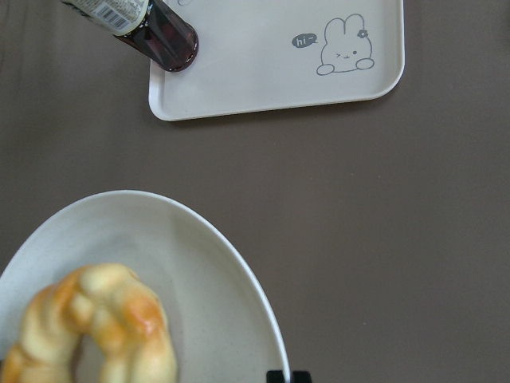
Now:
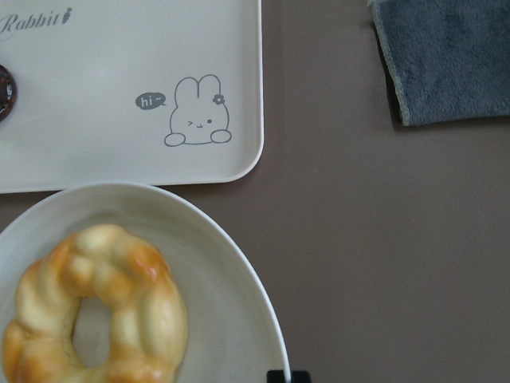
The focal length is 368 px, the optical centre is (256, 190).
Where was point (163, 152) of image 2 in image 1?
[316, 79]
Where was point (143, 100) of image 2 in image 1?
[298, 40]
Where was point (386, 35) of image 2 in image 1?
out of view
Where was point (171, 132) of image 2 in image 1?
[322, 64]
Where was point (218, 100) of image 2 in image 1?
[362, 35]
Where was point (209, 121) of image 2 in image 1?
[354, 52]
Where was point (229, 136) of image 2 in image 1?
[372, 62]
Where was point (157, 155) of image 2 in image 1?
[310, 83]
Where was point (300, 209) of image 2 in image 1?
[436, 119]
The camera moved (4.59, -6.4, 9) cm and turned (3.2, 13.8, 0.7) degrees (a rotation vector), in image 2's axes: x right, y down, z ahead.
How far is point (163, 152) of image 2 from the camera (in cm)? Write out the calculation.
Match in image 1: (316, 79)
Lens distortion: small
Corrected for the turn = (316, 79) rotated by (-3.2, -13.8, -0.7) degrees = (225, 102)
Disparity in x = 225 - 163 = 62 px
Pixels from centre = 225 - 256 = -31 px
Depth = (focal length × move right - pixels from centre × move ahead) / disparity = (368 × 4.59 - (-31) × 9) / 62 = (1689.12 - (-279)) / 62 = 1968.12 / 62 = 31.7 cm
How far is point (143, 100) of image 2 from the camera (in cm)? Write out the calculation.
Match in image 1: (298, 40)
Lens distortion: small
Corrected for the turn = (298, 40) rotated by (-3.2, -13.8, -0.7) degrees = (207, 63)
Disparity in x = 207 - 143 = 64 px
Pixels from centre = 207 - 256 = -49 px
Depth = (focal length × move right - pixels from centre × move ahead) / disparity = (368 × 4.59 - (-49) × 9) / 64 = (1689.12 - (-441)) / 64 = 2130.12 / 64 = 33.3 cm
